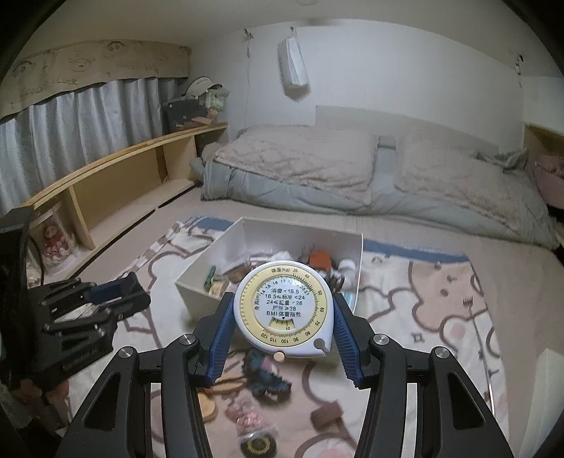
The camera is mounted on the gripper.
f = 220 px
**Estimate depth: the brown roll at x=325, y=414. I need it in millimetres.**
~221 millimeters

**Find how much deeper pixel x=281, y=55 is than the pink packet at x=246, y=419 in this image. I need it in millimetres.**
~614 millimeters

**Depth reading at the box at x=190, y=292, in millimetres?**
~347 millimeters

